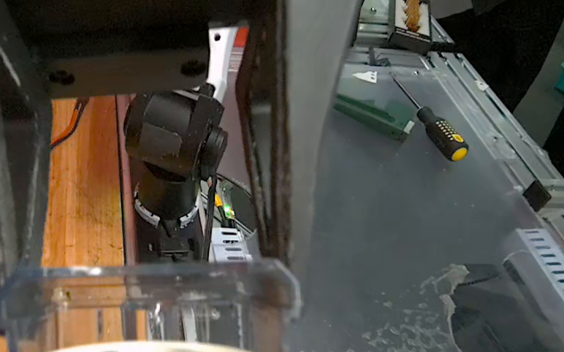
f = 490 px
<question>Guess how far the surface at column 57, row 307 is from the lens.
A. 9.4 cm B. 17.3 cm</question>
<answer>A. 9.4 cm</answer>
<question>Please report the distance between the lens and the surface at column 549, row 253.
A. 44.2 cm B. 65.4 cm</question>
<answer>B. 65.4 cm</answer>
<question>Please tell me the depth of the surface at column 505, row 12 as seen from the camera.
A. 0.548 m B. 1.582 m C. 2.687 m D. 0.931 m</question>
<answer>B. 1.582 m</answer>
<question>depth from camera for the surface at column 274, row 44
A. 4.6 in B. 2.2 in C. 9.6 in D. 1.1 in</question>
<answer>A. 4.6 in</answer>
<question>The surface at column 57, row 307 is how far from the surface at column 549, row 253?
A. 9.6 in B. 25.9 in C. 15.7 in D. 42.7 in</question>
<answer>B. 25.9 in</answer>
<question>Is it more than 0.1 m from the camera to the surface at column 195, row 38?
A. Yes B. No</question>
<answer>A. Yes</answer>
